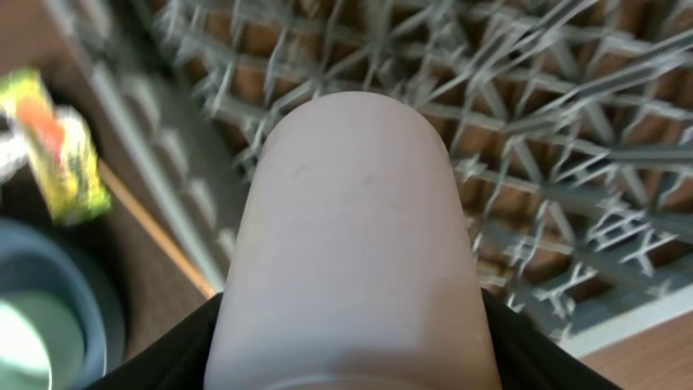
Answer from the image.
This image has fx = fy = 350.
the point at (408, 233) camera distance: 7 cm.
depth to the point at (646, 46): 24 cm.
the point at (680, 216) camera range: 24 cm.
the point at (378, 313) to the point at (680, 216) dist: 29 cm.
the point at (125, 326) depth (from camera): 32 cm.
